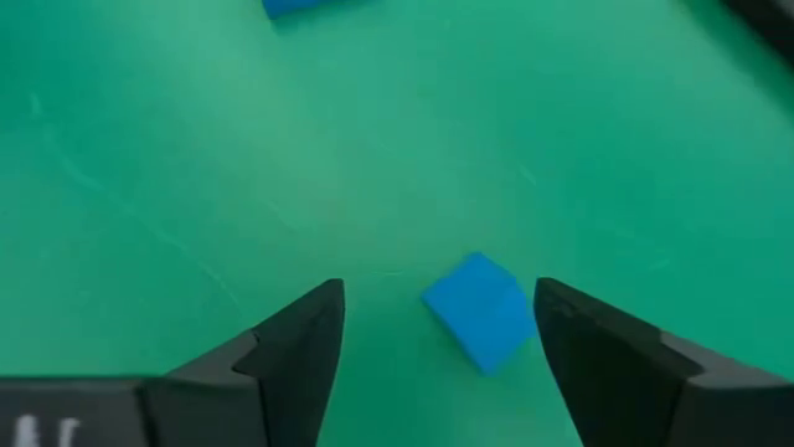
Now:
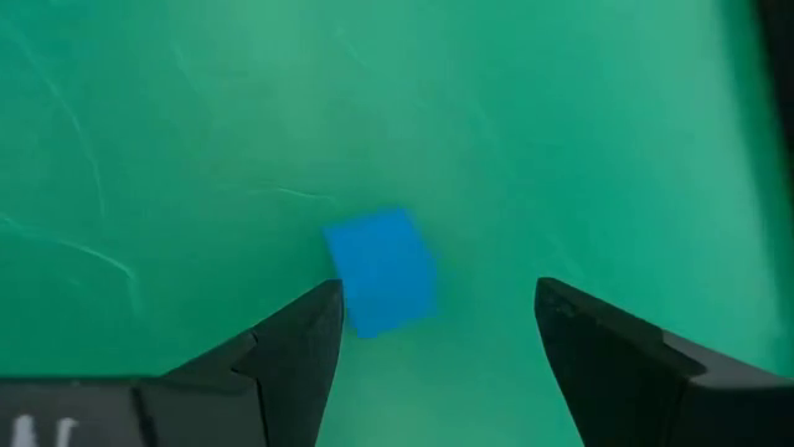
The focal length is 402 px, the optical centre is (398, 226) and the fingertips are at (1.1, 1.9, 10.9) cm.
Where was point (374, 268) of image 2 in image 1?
[474, 310]
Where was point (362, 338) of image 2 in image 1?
[482, 376]
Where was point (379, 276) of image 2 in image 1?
[480, 315]
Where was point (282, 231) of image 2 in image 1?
[390, 307]
